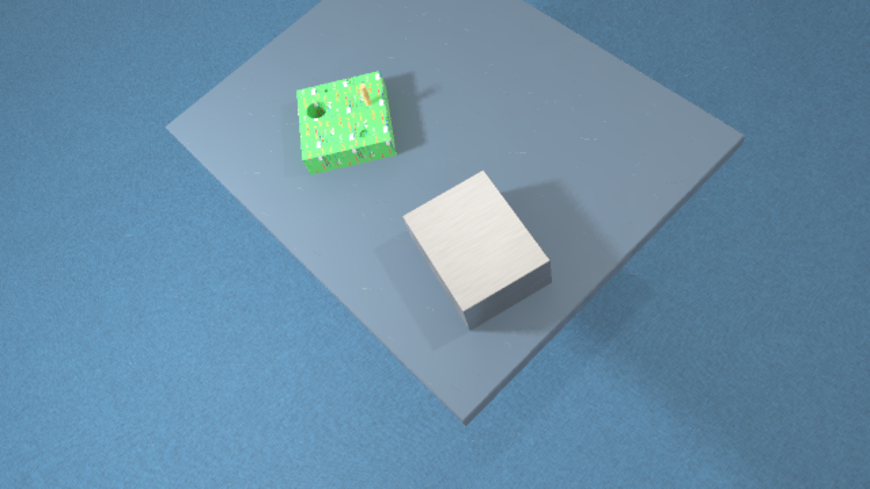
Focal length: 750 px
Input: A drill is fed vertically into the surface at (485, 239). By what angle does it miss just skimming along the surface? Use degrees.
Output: 90
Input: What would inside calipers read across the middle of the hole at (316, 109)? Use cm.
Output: 3.7
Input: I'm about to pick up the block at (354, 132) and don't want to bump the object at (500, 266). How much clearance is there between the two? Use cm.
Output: 15.8
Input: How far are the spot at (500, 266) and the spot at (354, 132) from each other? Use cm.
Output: 37.0
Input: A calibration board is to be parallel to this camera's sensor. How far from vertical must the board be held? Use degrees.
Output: 61
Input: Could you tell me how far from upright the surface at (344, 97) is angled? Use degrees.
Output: 90
